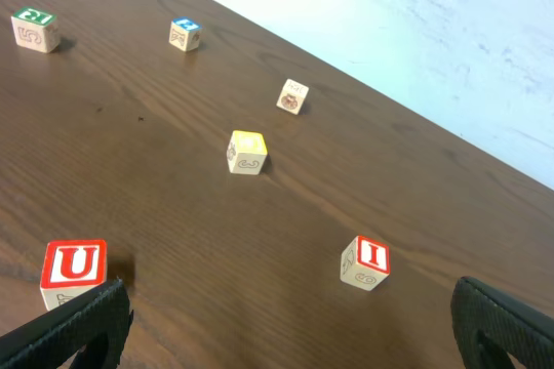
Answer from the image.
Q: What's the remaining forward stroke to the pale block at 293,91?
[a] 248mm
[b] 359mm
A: [b] 359mm
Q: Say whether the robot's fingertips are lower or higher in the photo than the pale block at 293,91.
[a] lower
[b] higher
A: [a] lower
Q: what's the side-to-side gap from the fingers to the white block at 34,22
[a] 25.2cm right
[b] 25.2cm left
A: [b] 25.2cm left
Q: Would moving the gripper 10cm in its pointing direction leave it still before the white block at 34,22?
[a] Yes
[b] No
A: [a] Yes
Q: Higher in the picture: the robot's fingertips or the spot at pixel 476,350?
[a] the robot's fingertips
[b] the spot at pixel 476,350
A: [a] the robot's fingertips
